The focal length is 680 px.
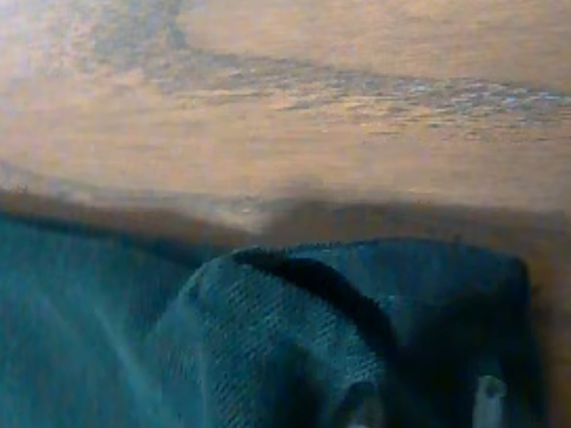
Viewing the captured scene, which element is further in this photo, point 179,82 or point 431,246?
point 179,82

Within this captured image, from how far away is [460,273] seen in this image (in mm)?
98

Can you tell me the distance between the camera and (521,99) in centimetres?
9.6

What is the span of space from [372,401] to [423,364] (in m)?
0.02

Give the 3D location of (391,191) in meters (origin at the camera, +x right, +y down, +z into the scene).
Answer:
(0.017, -0.004, 0.109)

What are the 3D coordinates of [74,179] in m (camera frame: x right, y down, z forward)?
(-0.044, -0.008, 0.158)

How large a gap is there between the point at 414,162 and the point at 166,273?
2.17 inches

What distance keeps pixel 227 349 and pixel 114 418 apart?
0.04 m

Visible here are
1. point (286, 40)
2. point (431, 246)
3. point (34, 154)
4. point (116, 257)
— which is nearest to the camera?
point (431, 246)

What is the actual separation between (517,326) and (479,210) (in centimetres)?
1.8

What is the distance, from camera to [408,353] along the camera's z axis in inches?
4.11

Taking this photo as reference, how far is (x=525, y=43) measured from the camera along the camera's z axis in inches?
3.77

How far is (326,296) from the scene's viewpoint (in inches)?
4.42

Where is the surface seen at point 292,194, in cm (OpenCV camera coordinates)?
(0.2, -0.4, 12.1)

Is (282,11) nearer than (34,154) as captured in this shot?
Yes

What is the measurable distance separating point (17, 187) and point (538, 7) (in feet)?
0.41

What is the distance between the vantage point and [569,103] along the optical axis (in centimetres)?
9.1

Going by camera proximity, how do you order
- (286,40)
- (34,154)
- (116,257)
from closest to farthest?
1. (286,40)
2. (116,257)
3. (34,154)

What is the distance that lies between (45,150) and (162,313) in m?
0.05

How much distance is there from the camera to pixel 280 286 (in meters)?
0.11

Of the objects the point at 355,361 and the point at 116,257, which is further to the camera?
the point at 116,257

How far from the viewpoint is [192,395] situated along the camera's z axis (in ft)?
0.41

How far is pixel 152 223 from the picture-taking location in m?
0.14
